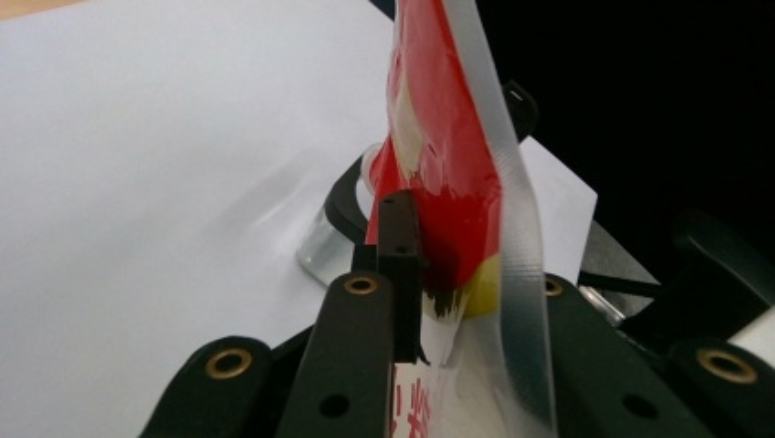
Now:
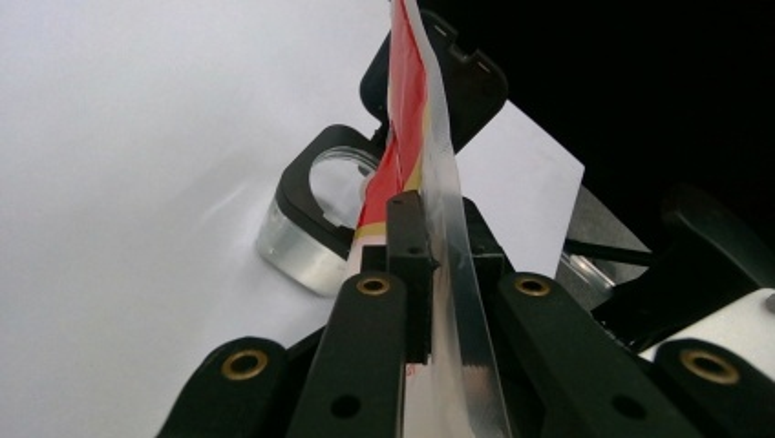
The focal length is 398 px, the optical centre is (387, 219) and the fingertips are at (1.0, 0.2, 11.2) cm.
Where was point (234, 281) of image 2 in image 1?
[275, 289]
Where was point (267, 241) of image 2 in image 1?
[306, 252]
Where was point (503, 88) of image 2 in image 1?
[534, 115]
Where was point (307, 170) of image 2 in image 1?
[354, 183]
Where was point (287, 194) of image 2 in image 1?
[336, 204]
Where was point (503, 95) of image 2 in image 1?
[533, 121]
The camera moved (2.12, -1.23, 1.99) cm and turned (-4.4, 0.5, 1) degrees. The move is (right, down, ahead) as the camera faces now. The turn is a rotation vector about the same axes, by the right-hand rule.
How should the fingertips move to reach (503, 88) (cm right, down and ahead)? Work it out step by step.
In image 1: (534, 115)
Lens distortion: small
Without the rotation = (534, 115) rotated by (4.4, -0.5, -1) degrees = (531, 79)
Parallax in x = 531 − 503 = 28 px
Pixels from centre = 531 − 387 = 144 px
Depth = (focal length × move right − pixels from centre × move ahead) / parallax = (398 × 2.12 − 144 × 1.99) / 28 = (843.76 − 286.56) / 28 = 557.2 / 28 = 19.9 cm
Right of the camera = (x − centre x) × depth / focal length = (503 − 387) × 19.9 / 398 = 5.8 cm
Down from the camera = (y − centre y) × depth / focal length = (88 − 219) × 19.9 / 398 = -6.5 cm
Offset = (right, down, depth) − fingertips = (5.8, -6.5, 19.9) − (1.0, 0.2, 11.2) = (4.8, -6.7, 8.7) cm
Between the fingers? no
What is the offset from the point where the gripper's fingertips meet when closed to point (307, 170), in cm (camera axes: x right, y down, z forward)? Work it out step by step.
In image 1: (354, 183)
Lens distortion: small
Without the rotation = (354, 183) rotated by (4.4, -0.5, -1) degrees = (349, 152)
Parallax in x = 349 − 307 = 42 px
Pixels from centre = 349 − 387 = -38 px
Depth = (focal length × move right − pixels from centre × move ahead) / parallax = (398 × 2.12 − (-38) × 1.99) / 42 = (843.76 − (-75.62)) / 42 = 919.38 / 42 = 21.9 cm
Right of the camera = (x − centre x) × depth / focal length = (307 − 387) × 21.9 / 398 = -4.4 cm
Down from the camera = (y − centre y) × depth / focal length = (170 − 219) × 21.9 / 398 = -2.7 cm
Offset = (right, down, depth) − fingertips = (-4.4, -2.7, 21.9) − (1.0, 0.2, 11.2) = (-5.4, -2.9, 10.7) cm
Between the fingers? no
